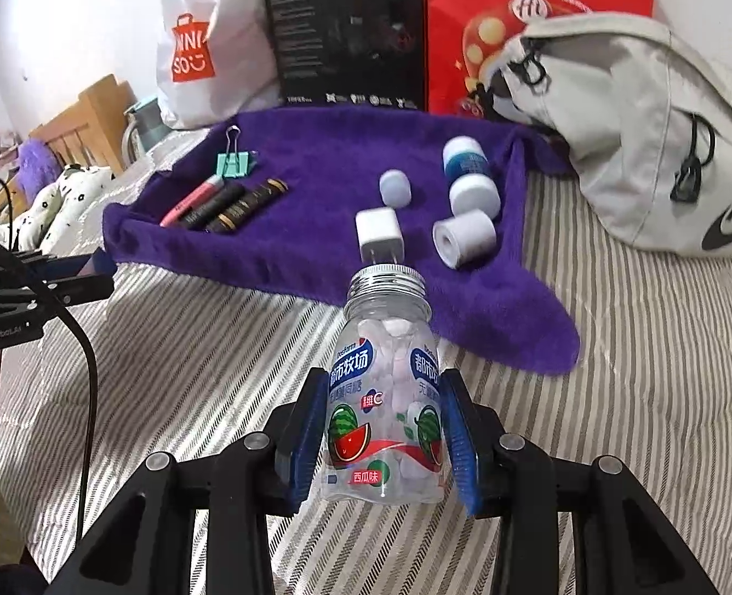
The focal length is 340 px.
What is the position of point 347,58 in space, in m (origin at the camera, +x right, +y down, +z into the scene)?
(-0.027, -0.290, 0.336)

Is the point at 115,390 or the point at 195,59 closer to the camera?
the point at 115,390

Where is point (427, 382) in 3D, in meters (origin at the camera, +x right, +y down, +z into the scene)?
(0.018, 0.025, 0.097)

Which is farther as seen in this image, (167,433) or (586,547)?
(167,433)

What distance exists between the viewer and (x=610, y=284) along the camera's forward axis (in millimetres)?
196

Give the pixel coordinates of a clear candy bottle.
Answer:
(384,356)

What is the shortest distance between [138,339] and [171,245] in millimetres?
77

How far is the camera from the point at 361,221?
21.4cm

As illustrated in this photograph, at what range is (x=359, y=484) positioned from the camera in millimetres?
78

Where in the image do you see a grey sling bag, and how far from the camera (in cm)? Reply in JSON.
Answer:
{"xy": [651, 137], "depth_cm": 14.3}

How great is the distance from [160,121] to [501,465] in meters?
0.696

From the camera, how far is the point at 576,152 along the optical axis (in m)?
0.208

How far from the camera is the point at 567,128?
0.193 metres

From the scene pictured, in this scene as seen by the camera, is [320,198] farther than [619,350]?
Yes

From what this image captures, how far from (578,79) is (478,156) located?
10.7 centimetres

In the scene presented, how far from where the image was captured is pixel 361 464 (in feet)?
0.263

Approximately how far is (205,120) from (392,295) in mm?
479

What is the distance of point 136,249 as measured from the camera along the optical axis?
260 millimetres

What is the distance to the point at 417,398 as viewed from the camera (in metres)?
0.091

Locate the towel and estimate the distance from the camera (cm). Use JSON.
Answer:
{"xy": [322, 176], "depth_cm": 29.5}
